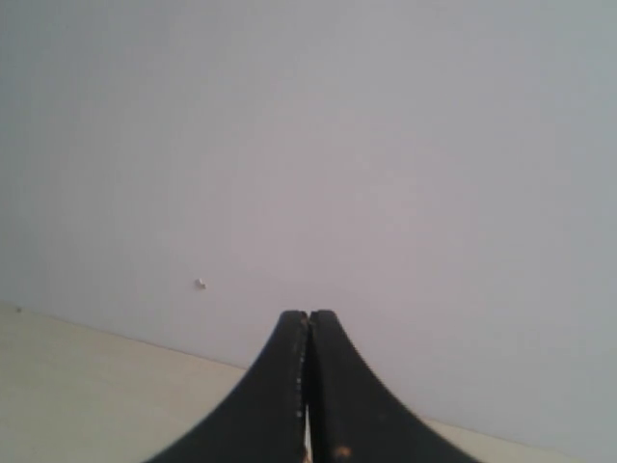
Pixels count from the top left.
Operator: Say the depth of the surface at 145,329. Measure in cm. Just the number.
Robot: 74.2
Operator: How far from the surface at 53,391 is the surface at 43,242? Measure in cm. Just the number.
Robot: 24.6
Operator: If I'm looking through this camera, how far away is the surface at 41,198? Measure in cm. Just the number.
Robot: 73.6
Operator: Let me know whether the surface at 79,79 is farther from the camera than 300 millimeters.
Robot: yes
